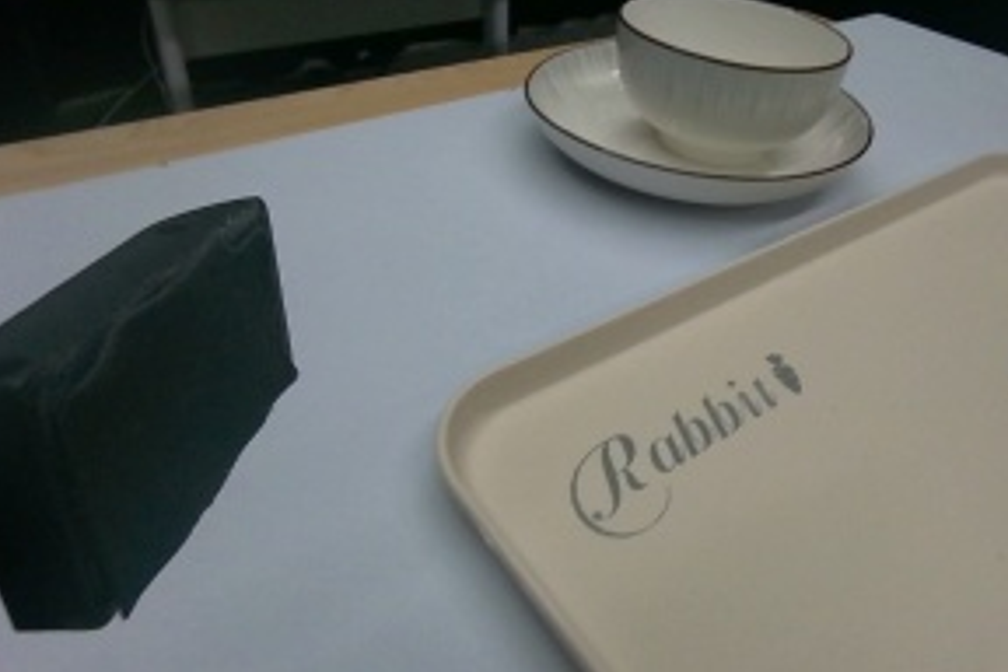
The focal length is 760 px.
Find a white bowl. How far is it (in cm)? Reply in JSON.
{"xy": [698, 92], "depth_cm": 34.1}
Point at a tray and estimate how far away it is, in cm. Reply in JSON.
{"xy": [778, 495], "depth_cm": 22.6}
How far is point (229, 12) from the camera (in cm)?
164.2
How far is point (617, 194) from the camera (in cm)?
37.6
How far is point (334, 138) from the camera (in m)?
0.400
